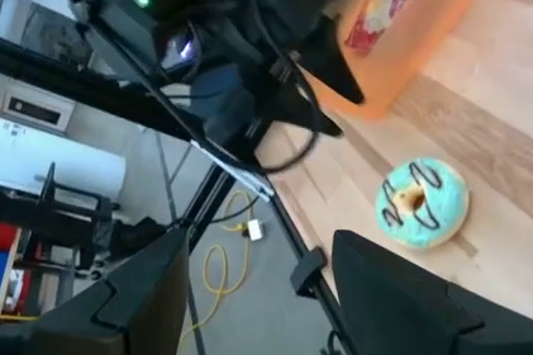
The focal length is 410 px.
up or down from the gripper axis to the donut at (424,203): Down.
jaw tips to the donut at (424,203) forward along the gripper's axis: 22 cm.
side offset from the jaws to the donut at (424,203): Right by 16 cm.
